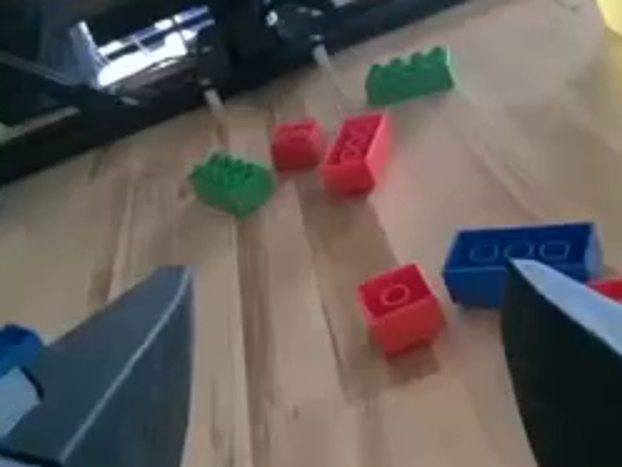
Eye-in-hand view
Someone meant to say 'the left one' of the blue brick at (560,243) and the green block at (233,183), as the camera sees them, but said 'the right one' by mistake. Which did they intend, the green block at (233,183) or the blue brick at (560,243)? The green block.
Working up from the photo's lower edge, would the green block at (233,183) be met later than the red block at (400,305)? Yes.
If the green block at (233,183) tows the red block at (400,305) behind it, which way is the pair heading in the image, left or right? Left.
Would a person facing the camera see the red block at (400,305) to the left of the blue brick at (560,243)? No.
